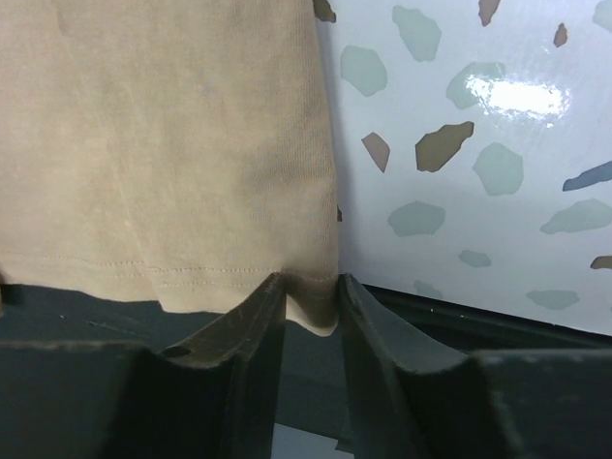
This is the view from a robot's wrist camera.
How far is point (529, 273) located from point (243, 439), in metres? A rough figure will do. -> approximately 0.12m
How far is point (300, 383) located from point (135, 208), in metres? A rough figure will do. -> approximately 0.12m
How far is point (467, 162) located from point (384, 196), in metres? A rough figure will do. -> approximately 0.03m
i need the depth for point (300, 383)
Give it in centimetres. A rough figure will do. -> approximately 20cm
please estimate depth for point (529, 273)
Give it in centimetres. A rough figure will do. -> approximately 14cm
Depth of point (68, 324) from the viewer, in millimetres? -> approximately 215mm
